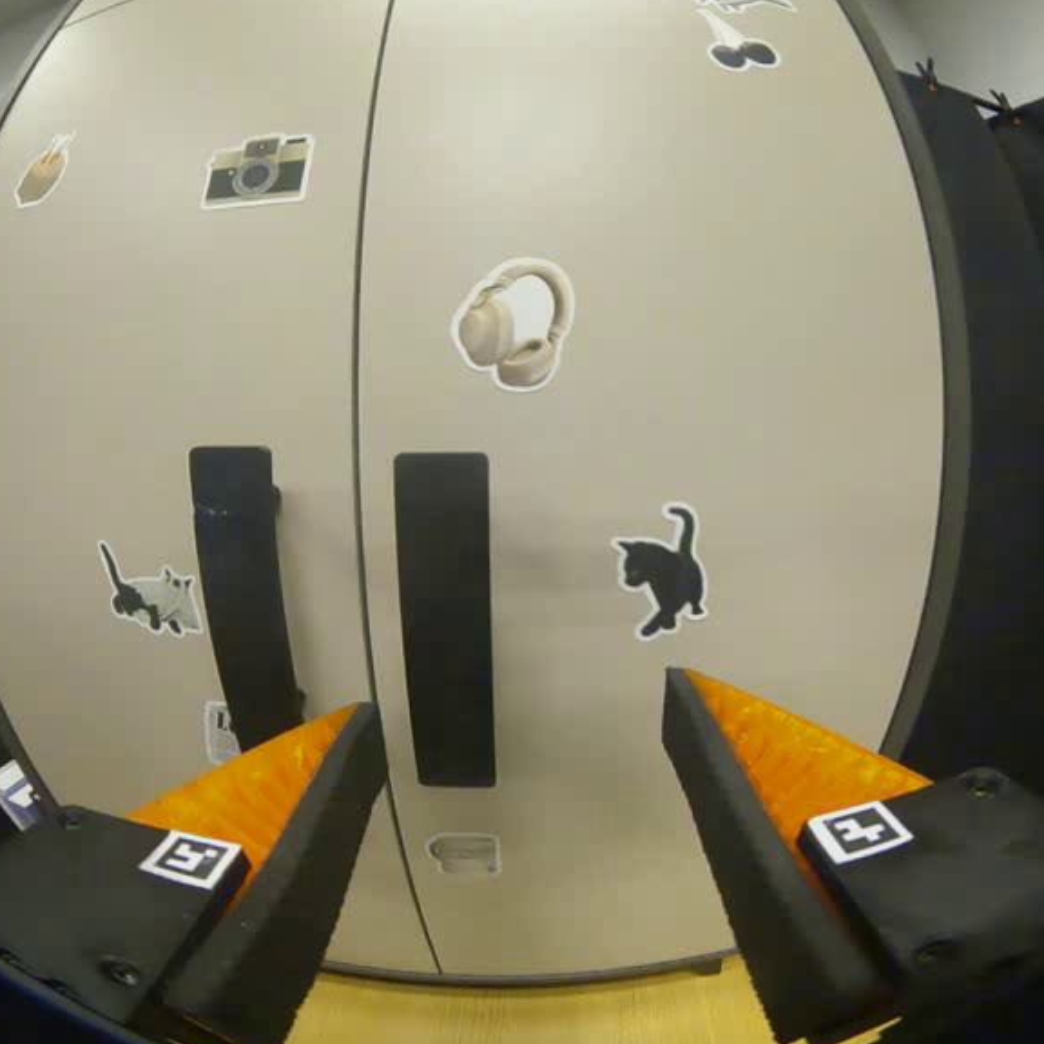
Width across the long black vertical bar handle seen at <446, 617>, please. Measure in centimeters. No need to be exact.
3 centimeters
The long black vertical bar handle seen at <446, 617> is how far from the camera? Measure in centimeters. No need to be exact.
19 centimeters
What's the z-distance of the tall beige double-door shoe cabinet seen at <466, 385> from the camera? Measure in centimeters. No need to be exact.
22 centimeters
